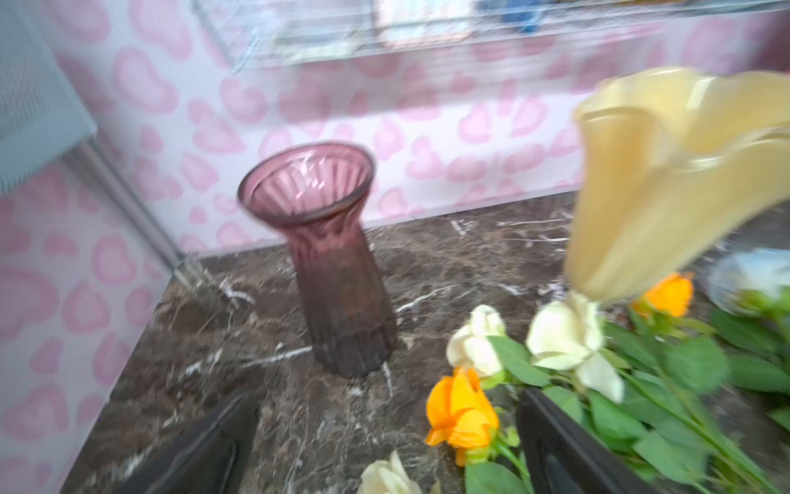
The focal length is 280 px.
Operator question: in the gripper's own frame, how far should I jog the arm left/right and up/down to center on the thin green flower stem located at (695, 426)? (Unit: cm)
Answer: right by 25.4 centimetres / down by 13.6 centimetres
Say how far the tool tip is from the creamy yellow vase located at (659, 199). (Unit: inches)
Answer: 8.3 inches
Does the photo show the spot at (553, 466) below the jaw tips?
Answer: yes
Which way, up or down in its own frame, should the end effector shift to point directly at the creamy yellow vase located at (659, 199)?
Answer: up
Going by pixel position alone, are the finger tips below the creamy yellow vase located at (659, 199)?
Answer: yes
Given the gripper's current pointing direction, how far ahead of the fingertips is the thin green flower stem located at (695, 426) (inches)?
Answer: 3.0 inches
